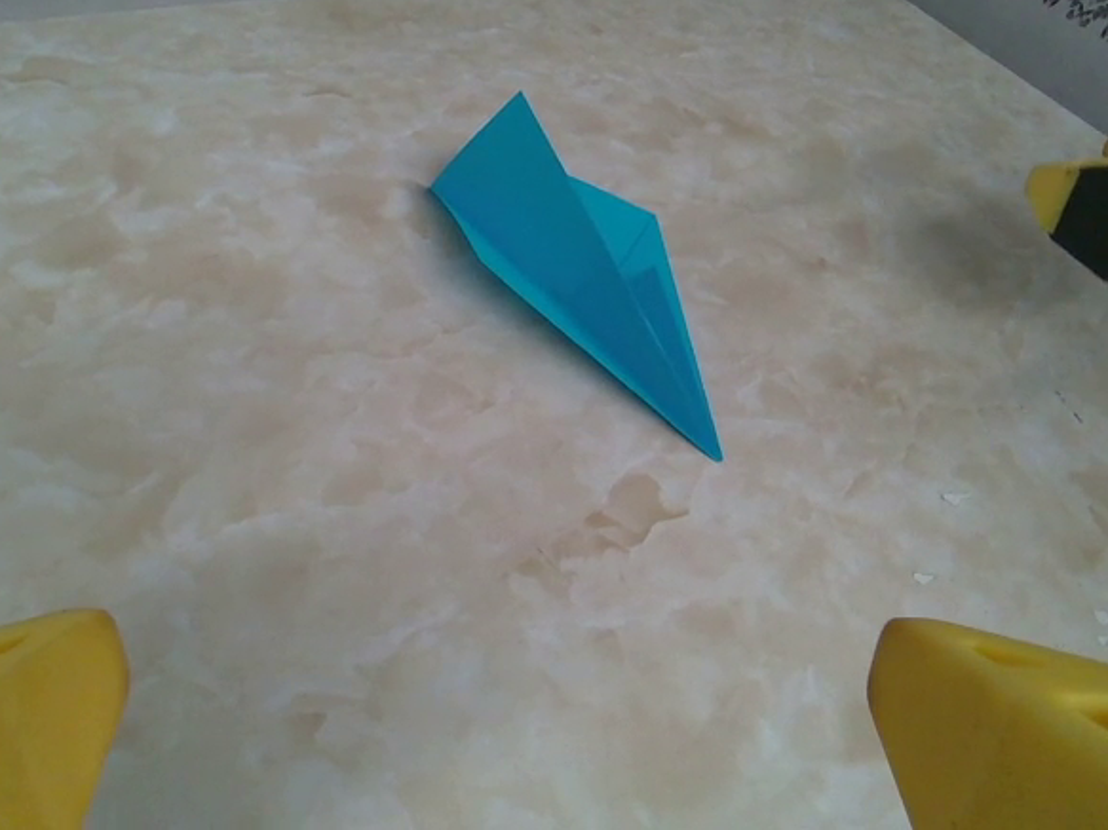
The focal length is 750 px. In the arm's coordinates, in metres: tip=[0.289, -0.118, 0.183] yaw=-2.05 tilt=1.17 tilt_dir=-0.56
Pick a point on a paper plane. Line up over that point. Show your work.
Paper plane: pixel (592, 280)
Where the gripper would land: below the image
Offset right in the image ≈ 0.070 m
Offset up in the image ≈ 0.226 m
Image right, in the arm's axes = (cos(yaw), sin(yaw)) = (cos(-2.05), sin(-2.05)) = (-0.461, -0.887)
Image up, in the arm's axes = (-sin(yaw), cos(yaw)) = (0.887, -0.461)
Move = offset right × image right + offset up × image up = 0.070 × (-0.461, -0.887) + 0.226 × (0.887, -0.461) = (0.168, -0.166) m
Goal = tip + move = (0.289, -0.118) + (0.168, -0.166) = (0.457, -0.284) m
Length of the move = √(0.168² + (-0.166)²) = 0.236 m
Lined up before moving (within 0.02 m)? 0.236 ≥ 0.02, so no
